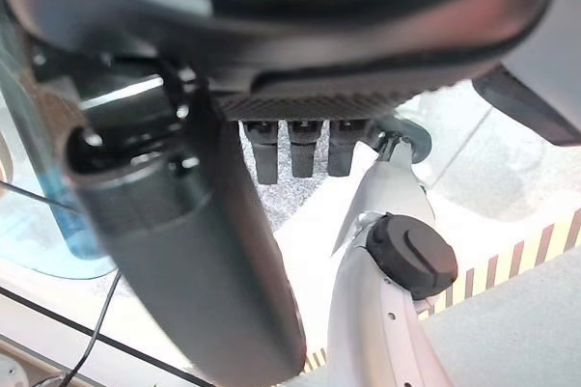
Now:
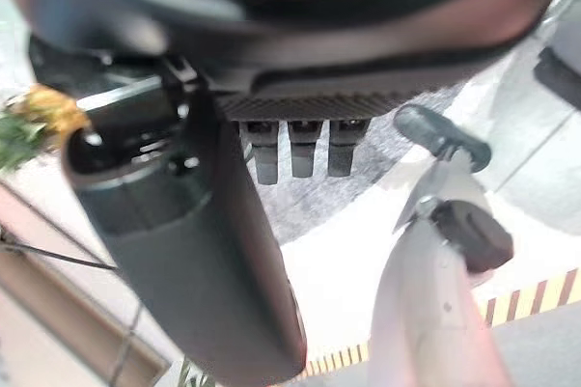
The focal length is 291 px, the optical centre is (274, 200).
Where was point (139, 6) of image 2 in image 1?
on the gripper
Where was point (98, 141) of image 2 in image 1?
on the gripper
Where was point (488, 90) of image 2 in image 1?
hidden
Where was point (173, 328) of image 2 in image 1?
on the gripper
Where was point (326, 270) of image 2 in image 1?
[293, 272]
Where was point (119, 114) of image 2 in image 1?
on the gripper
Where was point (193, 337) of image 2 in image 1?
on the gripper
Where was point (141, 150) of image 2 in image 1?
on the gripper
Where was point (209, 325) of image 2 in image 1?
on the gripper
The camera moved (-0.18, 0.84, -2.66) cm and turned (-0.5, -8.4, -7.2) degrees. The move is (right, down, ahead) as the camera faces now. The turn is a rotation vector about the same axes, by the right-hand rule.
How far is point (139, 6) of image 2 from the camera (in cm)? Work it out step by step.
Same point in image 1: it moves with the camera, so can't triangulate
Estimated depth ≈ 4.3 cm
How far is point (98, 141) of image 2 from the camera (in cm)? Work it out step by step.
Same point in image 1: it moves with the camera, so can't triangulate
Estimated depth ≈ 5.7 cm
